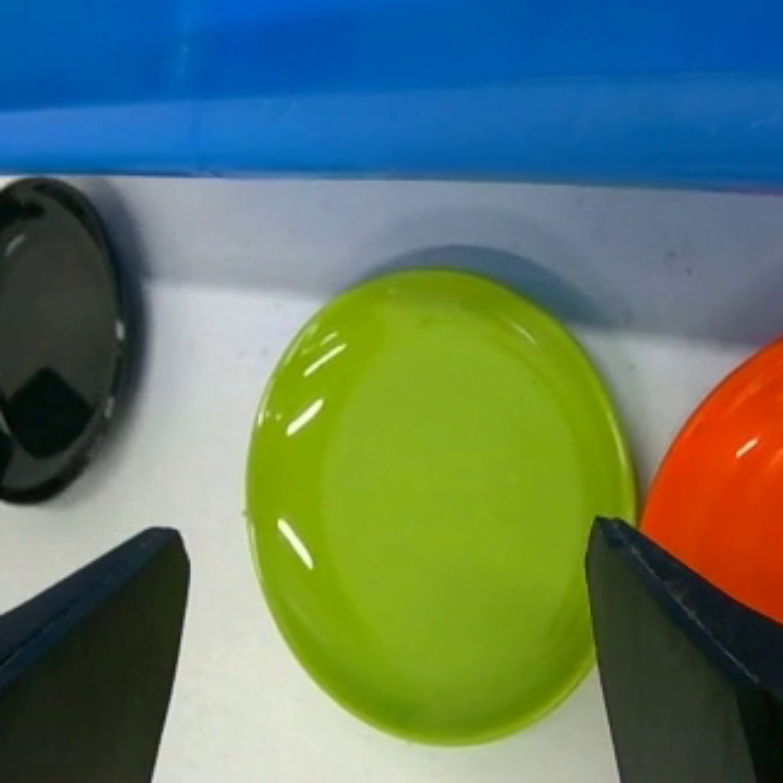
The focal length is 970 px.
Operator: If someone accidentally deleted half the image and the part of the black plate located at x=32, y=337 survived, which half went, right or left?
1) left 2) right
Robot: 2
Operator: If you counted objects on each side of the photo's vertical midline, which side's count, right or left, would include the black plate located at x=32, y=337?
1) right 2) left
Robot: 2
